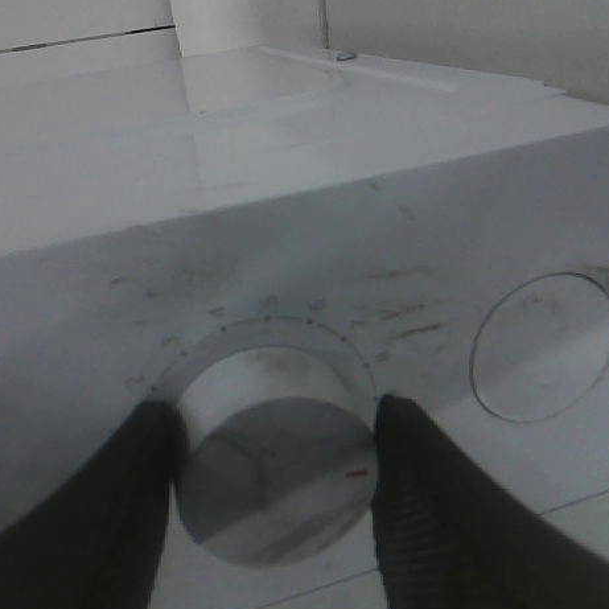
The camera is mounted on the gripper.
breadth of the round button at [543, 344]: 0.035 meters
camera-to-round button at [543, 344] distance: 0.142 meters
